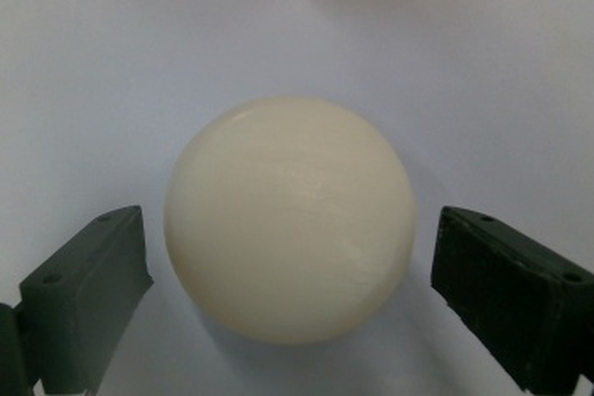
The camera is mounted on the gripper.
Let me know the depth of the white ball. Tell me briefly. Answer: Its depth is about 3.5 in.
Teleop here, how wide is the white ball so I can set the jaws? Tell me briefly. Answer: I'd put it at 2.5 in.
